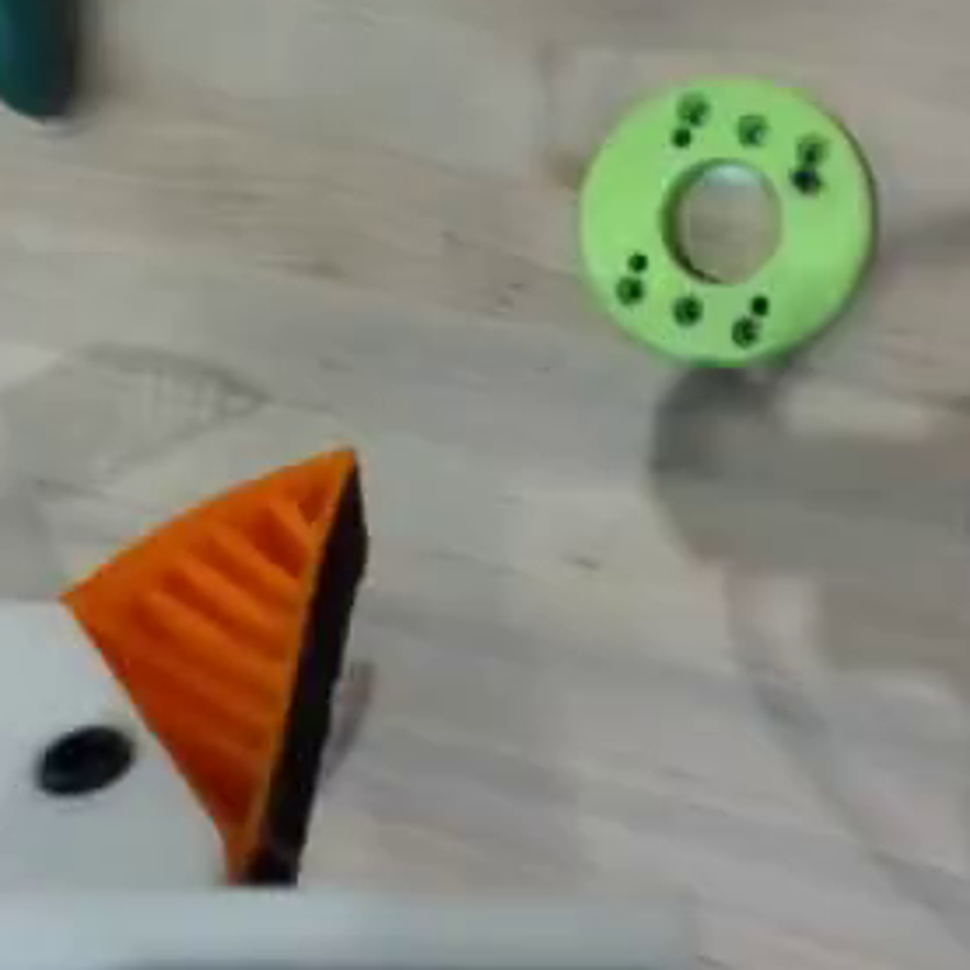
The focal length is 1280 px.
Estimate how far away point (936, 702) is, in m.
0.409
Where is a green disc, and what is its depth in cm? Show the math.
Location: (709, 124)
Opposite edges: (583, 222), (873, 222)
Apparent size = 873 - 583 = 290 px
Real size ≈ 8.8 cm
Depth = focal length * real size / apparent size = 1280 * 8.8 / 290 = 38.8 cm
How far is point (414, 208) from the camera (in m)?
0.428
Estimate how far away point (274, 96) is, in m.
0.434
